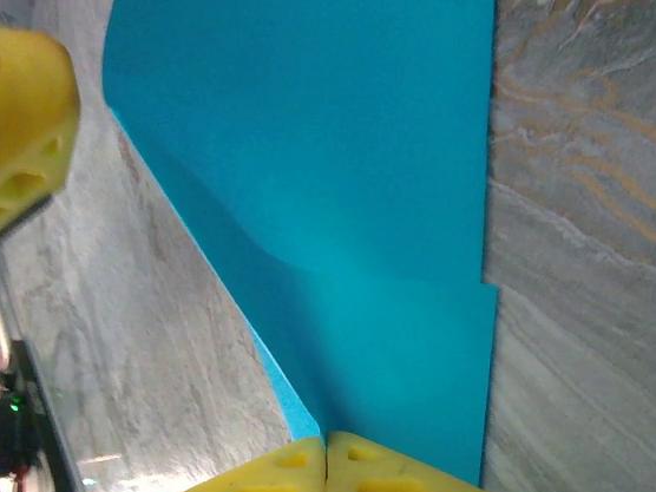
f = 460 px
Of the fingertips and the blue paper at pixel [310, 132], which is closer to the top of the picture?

the blue paper at pixel [310, 132]

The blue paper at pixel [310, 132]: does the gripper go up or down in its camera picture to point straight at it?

up

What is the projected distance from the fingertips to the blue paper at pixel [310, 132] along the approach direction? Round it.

approximately 7 cm

